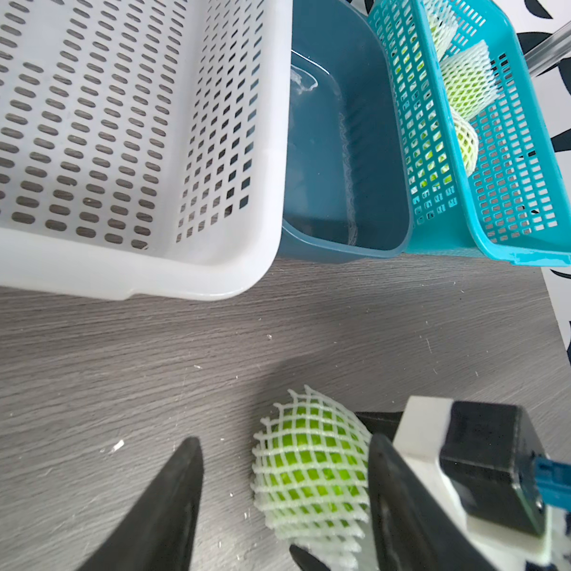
shift to point the jaws at the white basket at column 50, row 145 (millimetres): 147 left, 65 up
the white basket axial distance ahead of gripper (millimetres): 155
